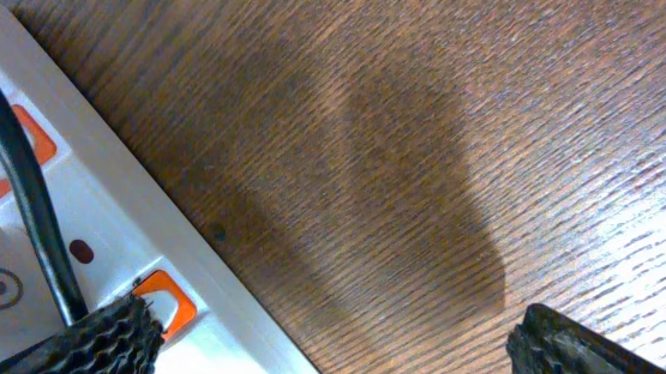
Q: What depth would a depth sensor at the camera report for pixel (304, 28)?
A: The camera is 9.7 centimetres from pixel (304, 28).
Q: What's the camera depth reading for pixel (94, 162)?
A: Approximately 9.9 centimetres.
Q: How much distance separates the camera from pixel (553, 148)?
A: It's roughly 9.2 centimetres from the lens.
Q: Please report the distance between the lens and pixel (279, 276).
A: 11.8 centimetres.
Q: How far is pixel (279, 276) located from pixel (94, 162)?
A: 5.9 centimetres or so.
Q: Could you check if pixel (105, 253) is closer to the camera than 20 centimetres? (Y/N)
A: Y
